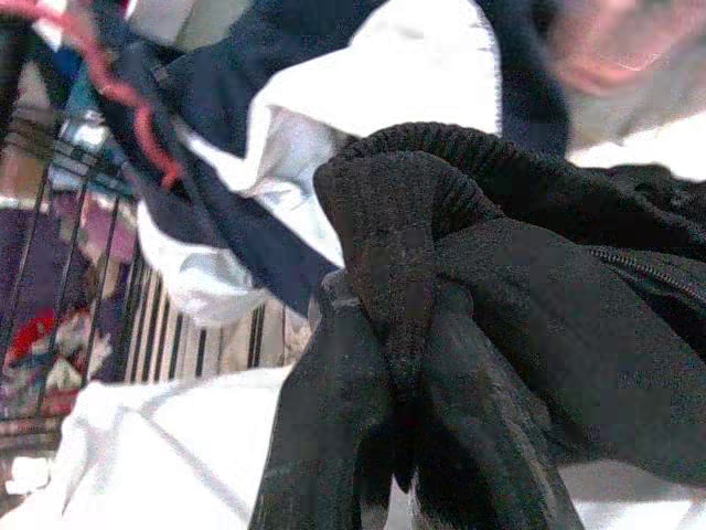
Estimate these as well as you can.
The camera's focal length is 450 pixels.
[INFO] pixel column 214, row 438 observed depth (millimeters): 253
[INFO] pixel column 212, row 202 observed depth (millimeters): 249
[INFO] pixel column 651, row 269 observed depth (millimeters): 97
[INFO] pixel column 471, row 199 observed depth (millimeters): 95
[INFO] pixel column 407, row 171 observed depth (millimeters): 81
[INFO] pixel column 622, row 370 observed depth (millimeters): 86
[INFO] lens-to-pixel column 288, row 388 distance (millimeters): 63
[INFO] pixel column 214, row 438 to pixel column 471, row 199 straight line (millimeters): 221
